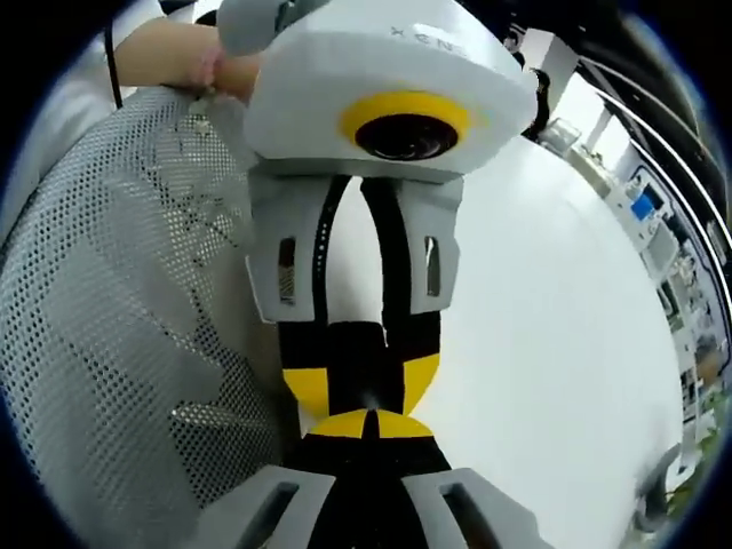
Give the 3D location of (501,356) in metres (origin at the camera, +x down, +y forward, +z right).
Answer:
(0.052, 0.172, 0.109)

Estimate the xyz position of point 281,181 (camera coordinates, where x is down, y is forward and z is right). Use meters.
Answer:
(-0.040, 0.077, -0.031)

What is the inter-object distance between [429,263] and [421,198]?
0.030m

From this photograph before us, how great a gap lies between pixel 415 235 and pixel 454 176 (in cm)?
3.0

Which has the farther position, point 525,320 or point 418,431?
point 525,320

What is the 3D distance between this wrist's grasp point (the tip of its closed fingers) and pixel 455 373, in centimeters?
6.1

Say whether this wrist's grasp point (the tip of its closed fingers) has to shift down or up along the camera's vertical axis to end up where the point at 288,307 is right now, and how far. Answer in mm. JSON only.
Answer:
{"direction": "up", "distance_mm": 50}

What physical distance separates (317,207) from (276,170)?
2.1 centimetres

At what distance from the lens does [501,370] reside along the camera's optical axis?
0.542 feet

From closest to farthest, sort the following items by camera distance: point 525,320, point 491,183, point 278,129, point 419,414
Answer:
point 278,129
point 419,414
point 525,320
point 491,183

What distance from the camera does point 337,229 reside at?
0.684 feet

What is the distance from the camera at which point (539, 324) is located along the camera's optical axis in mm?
195

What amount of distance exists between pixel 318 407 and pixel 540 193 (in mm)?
510

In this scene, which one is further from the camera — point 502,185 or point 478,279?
point 502,185

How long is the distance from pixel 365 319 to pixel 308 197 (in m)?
0.105

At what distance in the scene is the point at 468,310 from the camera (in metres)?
0.189

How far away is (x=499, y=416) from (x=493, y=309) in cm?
9.3

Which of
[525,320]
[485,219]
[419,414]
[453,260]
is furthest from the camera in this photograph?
[485,219]

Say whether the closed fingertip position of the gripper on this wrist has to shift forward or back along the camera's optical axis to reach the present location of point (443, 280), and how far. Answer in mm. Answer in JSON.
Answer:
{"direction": "back", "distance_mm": 21}

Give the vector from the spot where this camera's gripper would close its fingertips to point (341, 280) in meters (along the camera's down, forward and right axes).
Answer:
(-0.065, 0.055, -0.031)

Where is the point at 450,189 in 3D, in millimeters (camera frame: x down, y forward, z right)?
(-44, 91, 35)

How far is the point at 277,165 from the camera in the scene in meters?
0.066

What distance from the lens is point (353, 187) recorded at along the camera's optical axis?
0.245 meters

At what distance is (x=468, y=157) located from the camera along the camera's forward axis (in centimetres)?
5.6

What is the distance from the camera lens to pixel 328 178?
0.264 ft

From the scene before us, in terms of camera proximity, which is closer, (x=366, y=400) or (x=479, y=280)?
(x=366, y=400)

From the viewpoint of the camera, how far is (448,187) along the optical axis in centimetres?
9.1
